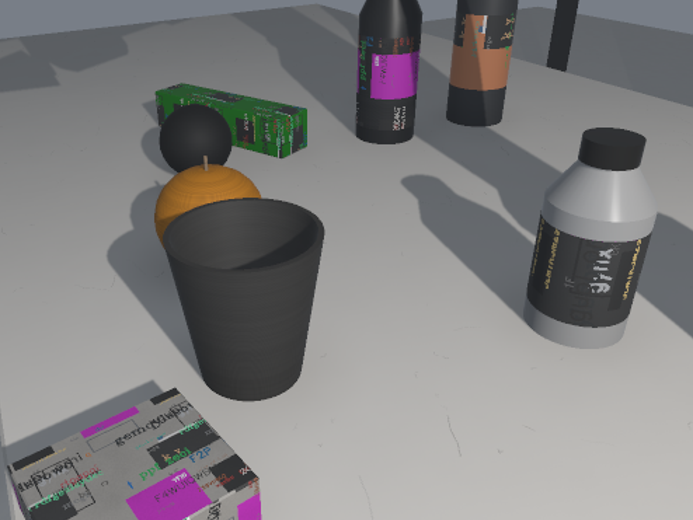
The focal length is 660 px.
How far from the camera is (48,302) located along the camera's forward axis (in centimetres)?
41.9

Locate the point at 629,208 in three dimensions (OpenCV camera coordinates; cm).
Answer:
(14.2, -2.7, 35.8)

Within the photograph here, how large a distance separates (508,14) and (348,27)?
593mm

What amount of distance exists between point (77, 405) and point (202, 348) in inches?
2.97

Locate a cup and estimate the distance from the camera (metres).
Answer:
[247, 306], 0.305 metres

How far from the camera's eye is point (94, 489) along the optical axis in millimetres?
257

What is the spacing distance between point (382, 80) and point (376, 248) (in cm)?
23.1

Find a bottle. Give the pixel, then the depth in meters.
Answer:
(591,243), 0.365 meters

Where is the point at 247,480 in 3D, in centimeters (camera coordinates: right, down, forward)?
(-4.1, 8.9, 26.7)

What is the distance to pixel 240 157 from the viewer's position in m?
0.649

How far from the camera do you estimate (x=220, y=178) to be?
428mm

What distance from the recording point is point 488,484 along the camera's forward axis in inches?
12.12

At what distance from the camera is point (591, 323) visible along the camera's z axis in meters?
0.388

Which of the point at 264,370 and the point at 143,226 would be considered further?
the point at 143,226

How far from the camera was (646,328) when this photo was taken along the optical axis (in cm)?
41.7

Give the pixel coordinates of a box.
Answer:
(244, 118)

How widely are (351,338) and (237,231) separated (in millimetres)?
94

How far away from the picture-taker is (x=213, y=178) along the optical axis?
0.427 metres
